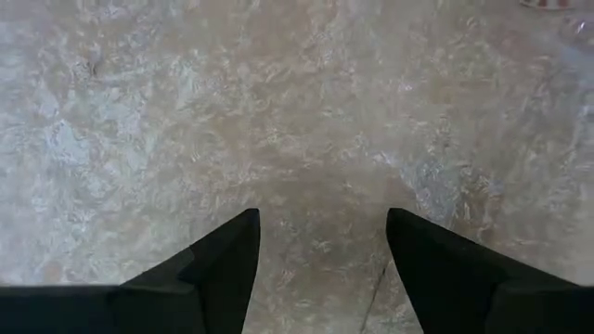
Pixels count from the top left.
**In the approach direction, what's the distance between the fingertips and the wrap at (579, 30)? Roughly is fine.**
4 centimetres

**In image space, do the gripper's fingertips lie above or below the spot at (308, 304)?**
above

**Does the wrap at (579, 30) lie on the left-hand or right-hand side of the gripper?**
right

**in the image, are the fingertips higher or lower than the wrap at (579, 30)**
lower

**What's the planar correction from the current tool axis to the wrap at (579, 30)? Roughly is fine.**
10 centimetres right; 7 centimetres up

